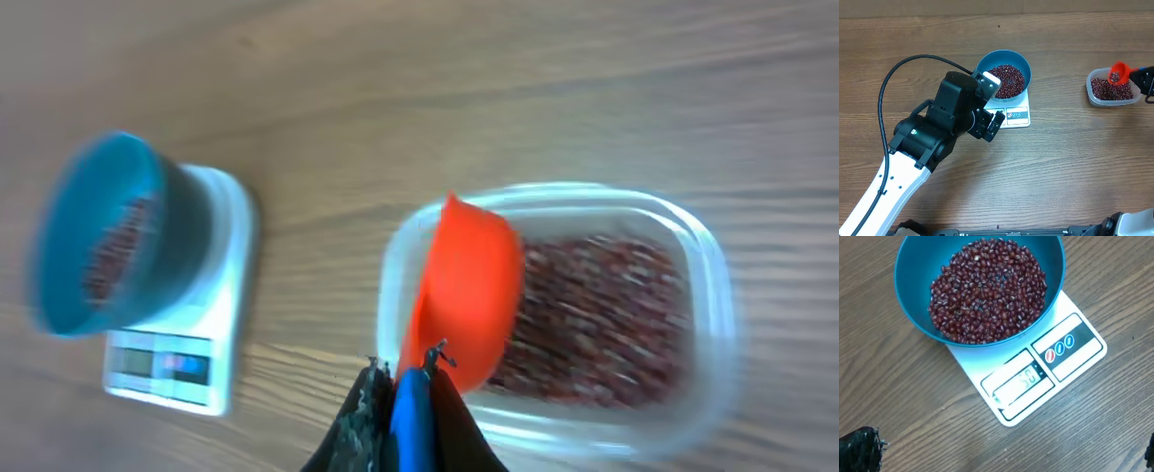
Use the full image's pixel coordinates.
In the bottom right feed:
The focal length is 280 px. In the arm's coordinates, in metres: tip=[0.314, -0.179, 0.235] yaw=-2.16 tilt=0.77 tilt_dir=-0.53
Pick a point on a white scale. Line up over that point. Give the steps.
White scale: at (1048, 363)
Spot straight below the gripper: (1028, 437)
Error right in the image ≈ 0.024 m
Error up in the image ≈ 0.082 m
Image right, in the arm's axes = (cos(yaw), sin(yaw)) = (cos(-2.16), sin(-2.16)) = (-0.556, -0.831)
Image up, in the arm's axes = (-sin(yaw), cos(yaw)) = (0.831, -0.556)
Move = error right × image right + error up × image up = 0.024 × (-0.556, -0.831) + 0.082 × (0.831, -0.556) = (0.055, -0.066) m
New position = tip + move = (0.314, -0.179) + (0.055, -0.066) = (0.369, -0.245) m
Length of the move = √(0.055² + (-0.066)²) = 0.086 m
Lined up to begin with (within 0.02 m)? 0.086 ≥ 0.02, so no
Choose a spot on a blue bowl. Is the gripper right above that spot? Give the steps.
Blue bowl: at (916, 256)
Spot straight below the gripper: (1028, 437)
Error right in the image ≈ -0.118 m
Error up in the image ≈ 0.183 m
Image right, in the arm's axes = (cos(yaw), sin(yaw)) = (cos(-2.16), sin(-2.16)) = (-0.556, -0.831)
Image up, in the arm's axes = (-sin(yaw), cos(yaw)) = (0.831, -0.556)
Move = error right × image right + error up × image up = -0.118 × (-0.556, -0.831) + 0.183 × (0.831, -0.556) = (0.218, -0.004) m
New position = tip + move = (0.314, -0.179) + (0.218, -0.004) = (0.532, -0.183) m
Length of the move = √(0.218² + (-0.004)²) = 0.218 m
Lined up (within 0.02 m)? 0.218 ≥ 0.02, so no
